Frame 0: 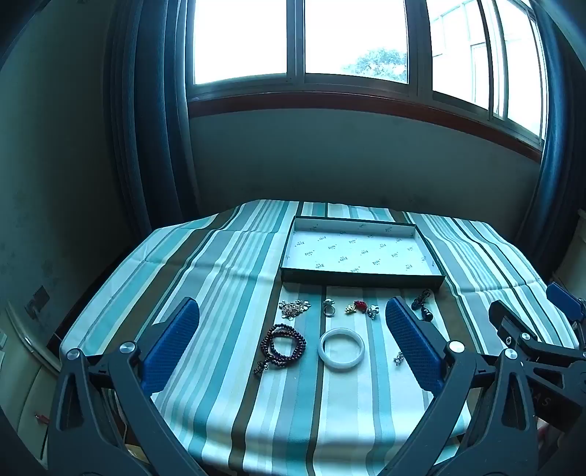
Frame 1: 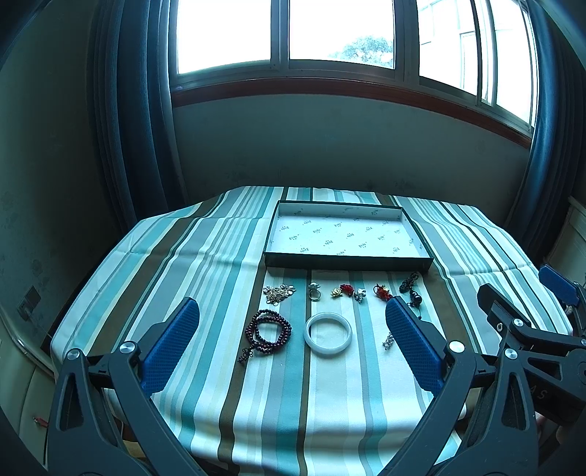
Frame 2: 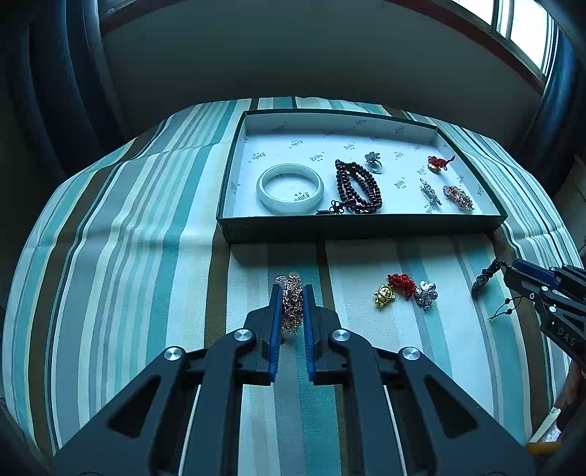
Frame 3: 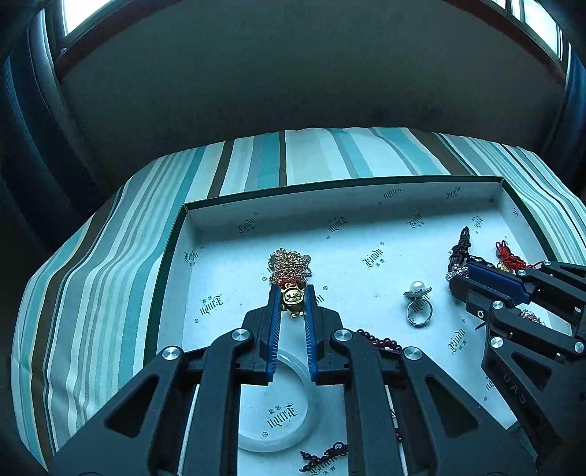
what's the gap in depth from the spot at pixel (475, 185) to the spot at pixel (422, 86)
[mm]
about 274mm
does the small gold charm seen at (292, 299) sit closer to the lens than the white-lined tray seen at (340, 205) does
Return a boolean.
true
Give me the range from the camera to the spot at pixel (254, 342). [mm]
about 76mm
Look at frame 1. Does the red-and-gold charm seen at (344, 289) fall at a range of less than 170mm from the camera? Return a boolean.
false
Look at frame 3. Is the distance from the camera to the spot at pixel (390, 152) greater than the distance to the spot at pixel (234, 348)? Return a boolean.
true
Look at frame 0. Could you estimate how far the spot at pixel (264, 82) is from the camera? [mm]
about 829mm
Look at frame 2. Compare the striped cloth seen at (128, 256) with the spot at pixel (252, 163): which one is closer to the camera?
the striped cloth seen at (128, 256)
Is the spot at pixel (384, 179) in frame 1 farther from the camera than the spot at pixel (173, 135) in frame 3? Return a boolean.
true
